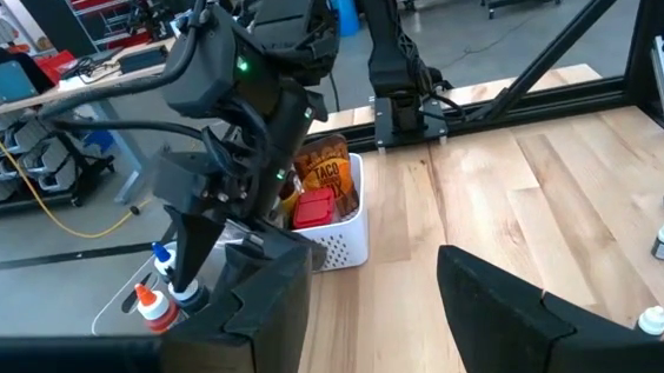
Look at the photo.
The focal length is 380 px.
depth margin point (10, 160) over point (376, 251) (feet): 7
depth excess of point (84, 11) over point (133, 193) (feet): 5
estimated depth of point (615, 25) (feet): 9
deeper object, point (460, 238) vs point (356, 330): point (460, 238)
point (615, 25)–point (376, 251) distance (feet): 11
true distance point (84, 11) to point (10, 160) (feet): 9
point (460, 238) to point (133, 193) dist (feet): 9
